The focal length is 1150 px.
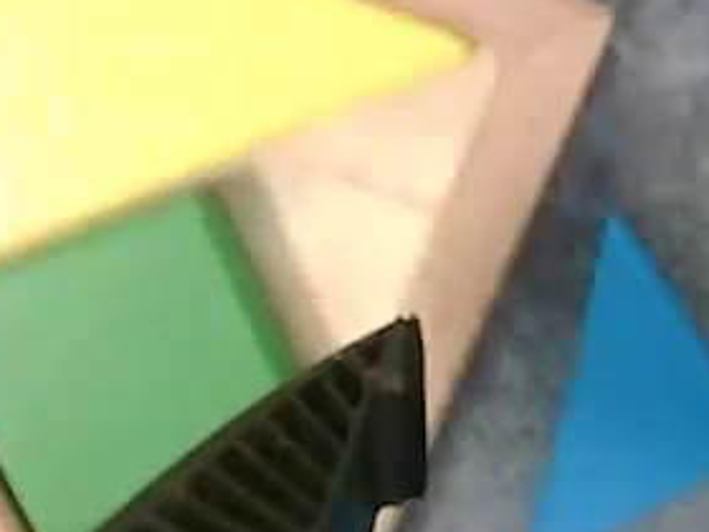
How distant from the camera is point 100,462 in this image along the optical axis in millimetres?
148

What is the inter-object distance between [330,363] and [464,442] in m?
0.04

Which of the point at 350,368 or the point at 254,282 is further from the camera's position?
the point at 254,282

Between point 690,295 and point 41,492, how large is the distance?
0.08 metres

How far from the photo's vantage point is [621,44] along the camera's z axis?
13.5 centimetres

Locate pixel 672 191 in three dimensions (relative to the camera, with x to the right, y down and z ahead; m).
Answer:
(0.040, -0.009, 0.140)

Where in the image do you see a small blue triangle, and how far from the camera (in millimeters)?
(634, 409), 144 millimeters

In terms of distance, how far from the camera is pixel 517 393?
0.15 m

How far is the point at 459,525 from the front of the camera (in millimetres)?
156

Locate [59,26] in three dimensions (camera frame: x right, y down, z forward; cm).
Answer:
(-3.4, -2.7, 13.4)

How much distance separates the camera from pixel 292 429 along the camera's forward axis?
11.1cm

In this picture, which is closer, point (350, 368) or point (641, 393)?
point (350, 368)

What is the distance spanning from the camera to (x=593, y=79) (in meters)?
0.14

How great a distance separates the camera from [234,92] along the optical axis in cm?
13.5

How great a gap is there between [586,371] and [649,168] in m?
0.03

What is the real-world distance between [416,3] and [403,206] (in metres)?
0.03

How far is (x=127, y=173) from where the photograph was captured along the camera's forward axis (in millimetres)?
139

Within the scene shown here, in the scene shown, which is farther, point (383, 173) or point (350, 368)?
point (383, 173)
